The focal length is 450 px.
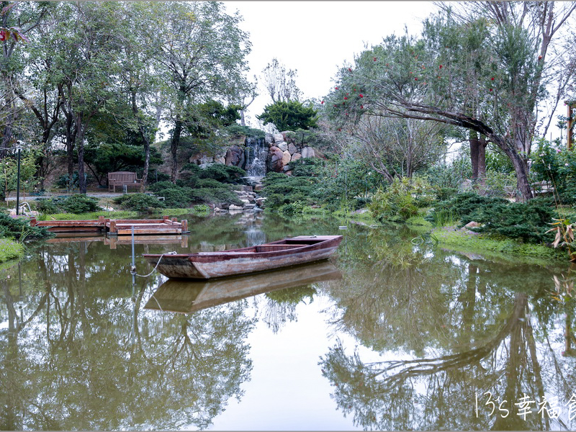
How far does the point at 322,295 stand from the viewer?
261 inches

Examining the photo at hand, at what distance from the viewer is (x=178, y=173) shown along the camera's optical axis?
93.4 feet

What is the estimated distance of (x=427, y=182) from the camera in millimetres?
16248

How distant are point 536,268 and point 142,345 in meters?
6.51

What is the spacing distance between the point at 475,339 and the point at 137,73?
63.9 ft

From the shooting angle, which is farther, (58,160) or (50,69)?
(58,160)

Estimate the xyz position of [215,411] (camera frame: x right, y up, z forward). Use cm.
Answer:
(-53, -145, 334)

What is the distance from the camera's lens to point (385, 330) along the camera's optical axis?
4925mm

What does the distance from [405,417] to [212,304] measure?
3.43 meters

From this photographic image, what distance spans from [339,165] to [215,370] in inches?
708

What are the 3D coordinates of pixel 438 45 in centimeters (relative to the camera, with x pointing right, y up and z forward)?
(330, 374, 979)

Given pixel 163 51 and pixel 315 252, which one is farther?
pixel 163 51

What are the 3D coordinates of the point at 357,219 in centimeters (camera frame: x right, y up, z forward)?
(283, -16, 1818)

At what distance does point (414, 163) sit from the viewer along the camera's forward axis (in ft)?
57.2

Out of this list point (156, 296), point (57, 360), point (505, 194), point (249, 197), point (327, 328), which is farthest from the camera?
point (249, 197)

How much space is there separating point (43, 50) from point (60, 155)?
27.8 ft

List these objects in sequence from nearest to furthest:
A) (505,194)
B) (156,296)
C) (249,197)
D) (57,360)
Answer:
1. (57,360)
2. (156,296)
3. (505,194)
4. (249,197)

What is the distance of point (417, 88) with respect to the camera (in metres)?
10.3

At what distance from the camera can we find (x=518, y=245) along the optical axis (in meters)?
9.03

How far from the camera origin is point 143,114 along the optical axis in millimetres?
21498

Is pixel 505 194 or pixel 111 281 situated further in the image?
pixel 505 194

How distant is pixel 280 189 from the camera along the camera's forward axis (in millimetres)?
25388

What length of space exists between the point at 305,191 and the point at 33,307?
19261 mm
